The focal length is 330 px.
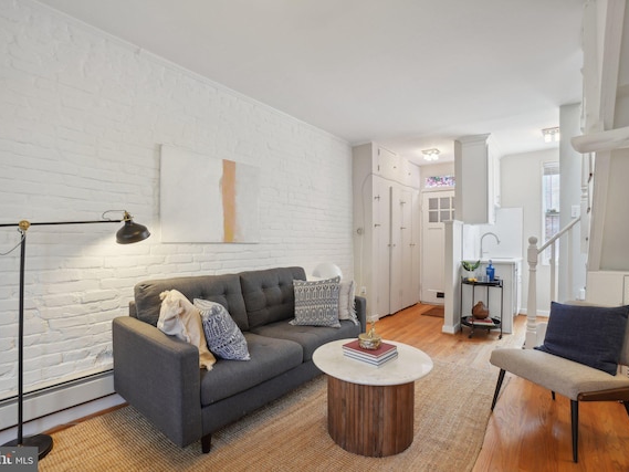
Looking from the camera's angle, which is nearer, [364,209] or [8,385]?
[8,385]

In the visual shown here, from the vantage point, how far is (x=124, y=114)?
7.83 ft

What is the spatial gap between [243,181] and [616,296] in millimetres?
3179

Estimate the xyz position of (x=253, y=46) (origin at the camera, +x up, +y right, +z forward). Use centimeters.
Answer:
(138, -44, 244)

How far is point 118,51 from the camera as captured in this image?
7.74 ft

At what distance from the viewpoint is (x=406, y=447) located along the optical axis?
6.08ft

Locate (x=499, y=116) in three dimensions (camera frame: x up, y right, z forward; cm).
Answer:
(133, 206, 372)

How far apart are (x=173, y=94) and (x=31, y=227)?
1.39 m

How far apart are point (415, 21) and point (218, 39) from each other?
1337 millimetres

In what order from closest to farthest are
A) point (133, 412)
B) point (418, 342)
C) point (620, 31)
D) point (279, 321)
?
1. point (620, 31)
2. point (133, 412)
3. point (279, 321)
4. point (418, 342)

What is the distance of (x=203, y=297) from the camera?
253 cm

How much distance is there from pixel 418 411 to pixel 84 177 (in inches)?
107

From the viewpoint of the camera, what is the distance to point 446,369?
3002mm

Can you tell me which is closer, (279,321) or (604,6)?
(604,6)

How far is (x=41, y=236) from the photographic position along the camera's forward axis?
2028 millimetres

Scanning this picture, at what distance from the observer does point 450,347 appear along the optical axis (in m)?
3.65

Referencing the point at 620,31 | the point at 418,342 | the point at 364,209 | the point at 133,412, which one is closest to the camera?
the point at 620,31

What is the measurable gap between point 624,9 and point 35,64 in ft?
10.7

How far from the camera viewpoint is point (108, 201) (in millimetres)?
2309

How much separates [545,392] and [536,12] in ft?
8.77

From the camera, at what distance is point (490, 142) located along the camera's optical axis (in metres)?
4.47

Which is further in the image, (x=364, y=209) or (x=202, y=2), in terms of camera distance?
(x=364, y=209)

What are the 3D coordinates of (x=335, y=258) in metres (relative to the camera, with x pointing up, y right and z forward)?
(-0.29, 0.28, 4.44)
